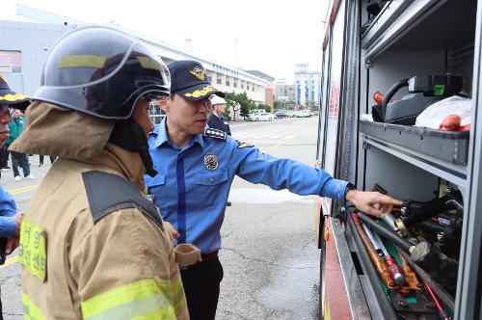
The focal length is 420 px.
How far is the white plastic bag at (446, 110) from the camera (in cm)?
148.5
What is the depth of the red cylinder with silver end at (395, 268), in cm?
194.0
